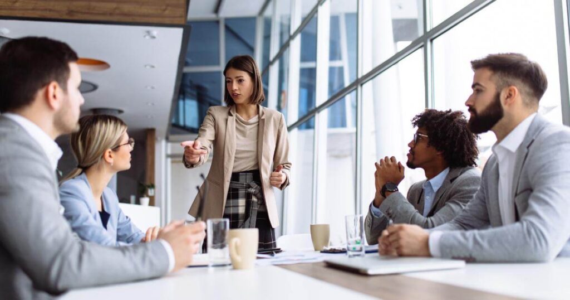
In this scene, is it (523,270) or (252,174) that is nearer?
(523,270)

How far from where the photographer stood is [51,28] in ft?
16.6

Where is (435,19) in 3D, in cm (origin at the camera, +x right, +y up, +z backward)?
(109, 94, -369)

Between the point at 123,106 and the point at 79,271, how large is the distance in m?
8.31

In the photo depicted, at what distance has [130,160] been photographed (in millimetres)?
1983

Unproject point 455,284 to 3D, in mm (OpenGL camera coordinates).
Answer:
(308, -244, -924)

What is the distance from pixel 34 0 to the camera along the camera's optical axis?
4.77 m

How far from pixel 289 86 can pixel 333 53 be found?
1.32m

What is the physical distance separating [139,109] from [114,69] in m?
2.42

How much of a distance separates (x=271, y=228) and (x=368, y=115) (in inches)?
107

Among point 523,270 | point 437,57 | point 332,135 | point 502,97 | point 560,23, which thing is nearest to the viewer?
point 523,270

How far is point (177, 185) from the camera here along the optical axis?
11.7 meters

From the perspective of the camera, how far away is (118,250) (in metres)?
1.03

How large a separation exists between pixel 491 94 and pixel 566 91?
95 centimetres

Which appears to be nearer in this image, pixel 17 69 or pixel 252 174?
pixel 17 69

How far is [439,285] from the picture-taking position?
36.2 inches

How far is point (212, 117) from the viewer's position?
2.74m

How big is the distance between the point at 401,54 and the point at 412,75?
205 mm

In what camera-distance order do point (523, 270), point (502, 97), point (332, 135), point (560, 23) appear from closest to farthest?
point (523, 270) < point (502, 97) < point (560, 23) < point (332, 135)

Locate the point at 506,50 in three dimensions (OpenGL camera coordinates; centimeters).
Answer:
(128, 57, -294)

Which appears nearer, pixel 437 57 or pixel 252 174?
pixel 252 174

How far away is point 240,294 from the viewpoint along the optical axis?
86 cm

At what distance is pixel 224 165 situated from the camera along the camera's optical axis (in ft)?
8.55
